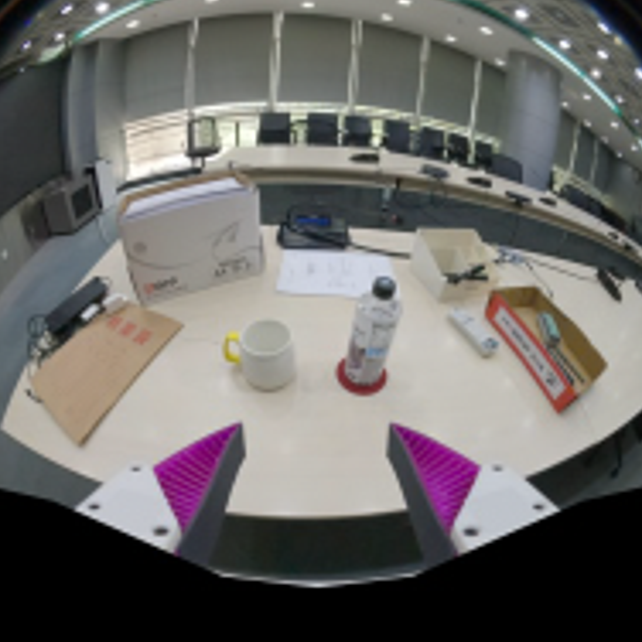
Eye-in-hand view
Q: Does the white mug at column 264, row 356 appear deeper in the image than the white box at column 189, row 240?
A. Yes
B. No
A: B.
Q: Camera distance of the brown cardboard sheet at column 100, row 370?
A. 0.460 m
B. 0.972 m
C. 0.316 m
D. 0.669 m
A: A.
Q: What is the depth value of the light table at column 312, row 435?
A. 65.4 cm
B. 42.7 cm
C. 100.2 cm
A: B.
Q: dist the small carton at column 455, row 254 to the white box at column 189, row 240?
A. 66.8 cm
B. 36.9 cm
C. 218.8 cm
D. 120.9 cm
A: A.
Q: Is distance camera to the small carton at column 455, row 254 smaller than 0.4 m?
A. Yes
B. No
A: B.
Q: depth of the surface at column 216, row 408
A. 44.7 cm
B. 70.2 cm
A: A.
